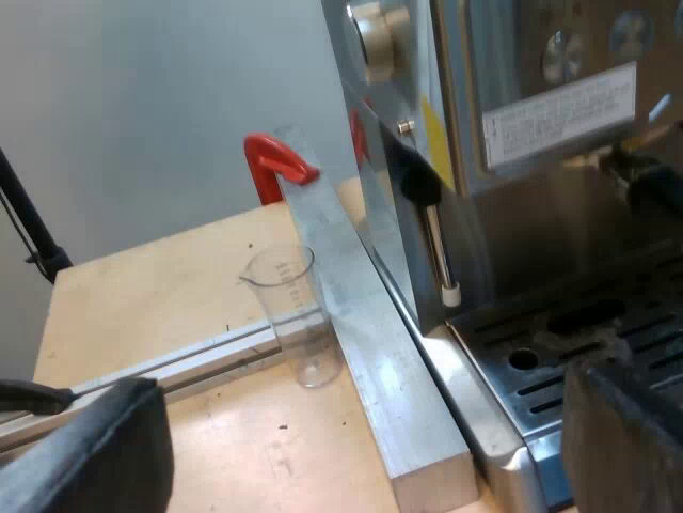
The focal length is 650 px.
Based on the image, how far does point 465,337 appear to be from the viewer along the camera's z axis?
45.1 centimetres

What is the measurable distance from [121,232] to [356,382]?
1061 millimetres

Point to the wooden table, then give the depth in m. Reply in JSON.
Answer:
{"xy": [160, 289], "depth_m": 0.692}

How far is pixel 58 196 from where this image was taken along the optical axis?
1307 mm

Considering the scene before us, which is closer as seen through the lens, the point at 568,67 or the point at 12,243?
the point at 568,67

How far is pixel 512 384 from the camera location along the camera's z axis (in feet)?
1.344

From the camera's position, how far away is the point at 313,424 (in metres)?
0.496

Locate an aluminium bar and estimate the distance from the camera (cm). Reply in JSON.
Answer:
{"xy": [363, 321], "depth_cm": 49.9}

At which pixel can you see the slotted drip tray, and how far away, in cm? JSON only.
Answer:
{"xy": [598, 342], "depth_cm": 42.2}

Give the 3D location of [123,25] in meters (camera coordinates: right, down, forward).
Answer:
(-0.409, -0.447, 1.178)

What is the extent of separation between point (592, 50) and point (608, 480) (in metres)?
0.207

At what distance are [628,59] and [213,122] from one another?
3.708 feet

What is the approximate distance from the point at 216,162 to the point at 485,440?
3.543 feet

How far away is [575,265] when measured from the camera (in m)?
0.470

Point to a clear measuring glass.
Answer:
(297,315)

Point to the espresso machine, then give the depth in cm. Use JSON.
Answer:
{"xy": [534, 215], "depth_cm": 43.6}

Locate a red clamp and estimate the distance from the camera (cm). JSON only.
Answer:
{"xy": [275, 160], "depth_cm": 72.2}

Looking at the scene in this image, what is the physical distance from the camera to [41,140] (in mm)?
1244

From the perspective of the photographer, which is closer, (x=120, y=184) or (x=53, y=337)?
(x=53, y=337)

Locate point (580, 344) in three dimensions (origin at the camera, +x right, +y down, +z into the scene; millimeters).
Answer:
(150, 47, 423)

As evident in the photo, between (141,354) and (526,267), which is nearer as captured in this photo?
(526,267)

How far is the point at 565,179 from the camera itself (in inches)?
16.81

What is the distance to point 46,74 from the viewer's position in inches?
46.74
